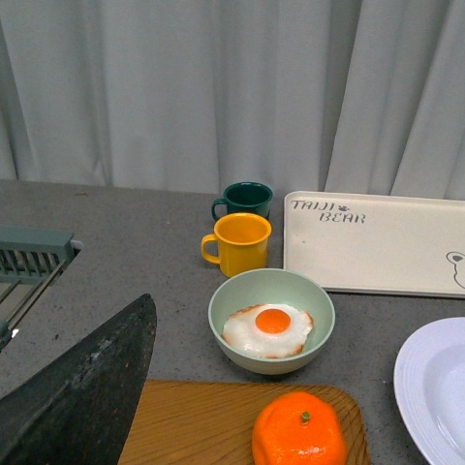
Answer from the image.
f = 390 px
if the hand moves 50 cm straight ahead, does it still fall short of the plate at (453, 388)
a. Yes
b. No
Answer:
b
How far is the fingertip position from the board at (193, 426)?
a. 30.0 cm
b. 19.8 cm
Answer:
a
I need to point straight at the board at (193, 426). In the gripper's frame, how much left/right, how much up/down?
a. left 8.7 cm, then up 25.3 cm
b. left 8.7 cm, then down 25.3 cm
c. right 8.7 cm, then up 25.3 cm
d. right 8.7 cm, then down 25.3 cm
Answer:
b
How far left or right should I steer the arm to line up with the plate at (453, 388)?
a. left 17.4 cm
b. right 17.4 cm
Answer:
b
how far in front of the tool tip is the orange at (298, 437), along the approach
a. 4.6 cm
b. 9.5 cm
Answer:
b
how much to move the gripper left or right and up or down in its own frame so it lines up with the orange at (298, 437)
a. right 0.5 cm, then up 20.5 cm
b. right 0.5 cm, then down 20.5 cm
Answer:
b
